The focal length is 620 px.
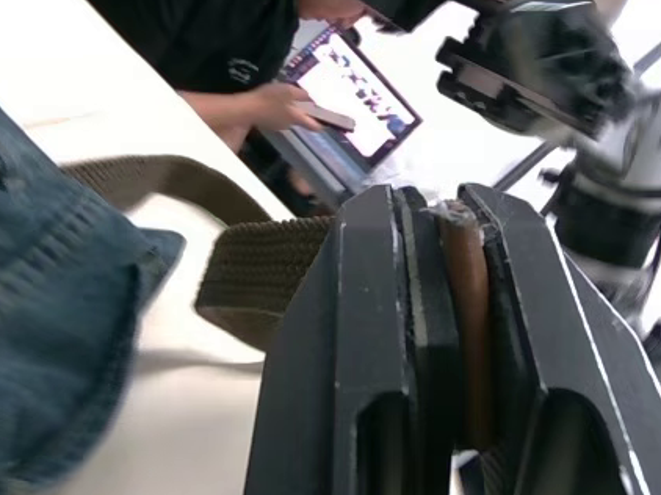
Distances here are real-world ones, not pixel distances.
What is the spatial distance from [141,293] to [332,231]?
0.207m

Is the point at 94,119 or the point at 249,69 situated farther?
the point at 249,69

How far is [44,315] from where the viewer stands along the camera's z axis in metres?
0.233

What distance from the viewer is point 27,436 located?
0.202 m

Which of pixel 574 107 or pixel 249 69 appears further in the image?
pixel 249 69

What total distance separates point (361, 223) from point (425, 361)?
0.020 meters

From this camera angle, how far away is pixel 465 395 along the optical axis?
2.54 inches

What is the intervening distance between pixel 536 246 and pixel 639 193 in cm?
28.1

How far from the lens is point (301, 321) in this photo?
6.7cm

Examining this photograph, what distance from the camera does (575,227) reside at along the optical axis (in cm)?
33.8

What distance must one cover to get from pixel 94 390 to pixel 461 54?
18.5 cm

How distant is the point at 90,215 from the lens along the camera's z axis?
27.0 centimetres

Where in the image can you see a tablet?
(350, 112)

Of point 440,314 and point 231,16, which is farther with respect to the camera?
point 231,16

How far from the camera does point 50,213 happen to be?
25.7 centimetres

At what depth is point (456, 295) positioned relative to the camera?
67 mm

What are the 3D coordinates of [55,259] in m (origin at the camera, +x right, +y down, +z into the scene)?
(-0.106, 0.004, 0.248)

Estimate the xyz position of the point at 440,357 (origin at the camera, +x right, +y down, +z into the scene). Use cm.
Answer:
(1.1, 1.1, 6.3)
